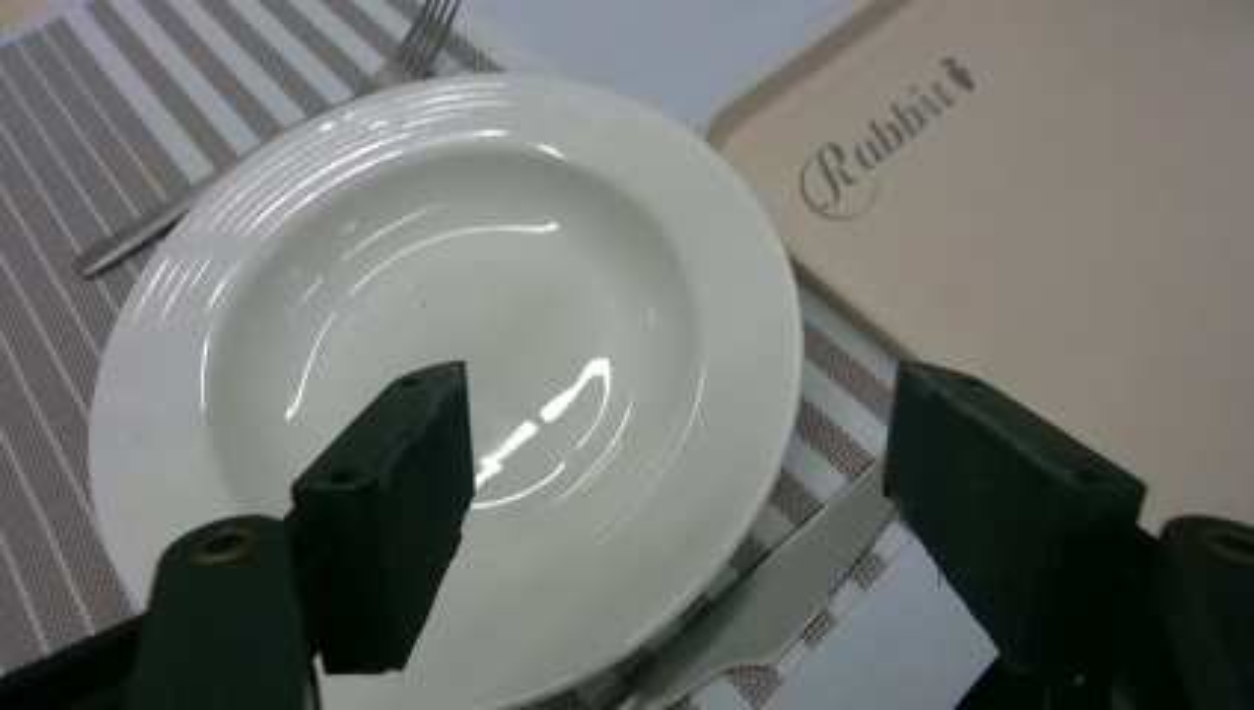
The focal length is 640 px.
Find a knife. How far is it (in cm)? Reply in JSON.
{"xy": [770, 590], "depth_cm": 18.8}
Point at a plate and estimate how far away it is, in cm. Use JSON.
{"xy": [445, 235], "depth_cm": 24.1}
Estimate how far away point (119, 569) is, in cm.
16.8
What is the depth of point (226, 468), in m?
0.188
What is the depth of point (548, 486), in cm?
19.9
